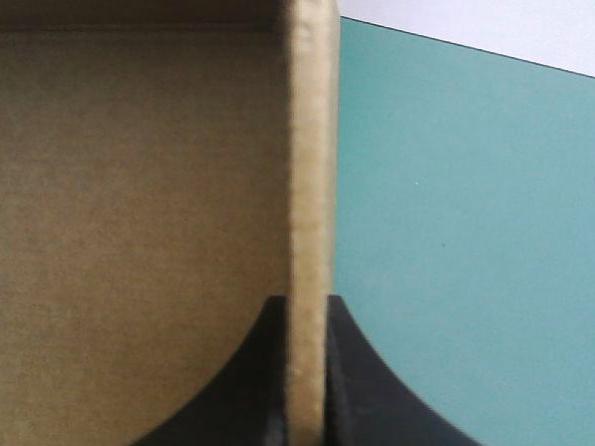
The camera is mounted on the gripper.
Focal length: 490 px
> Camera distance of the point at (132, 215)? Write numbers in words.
one hundred sixty-two millimetres
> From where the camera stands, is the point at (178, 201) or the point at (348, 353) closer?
the point at (348, 353)
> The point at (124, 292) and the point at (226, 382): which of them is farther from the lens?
the point at (124, 292)
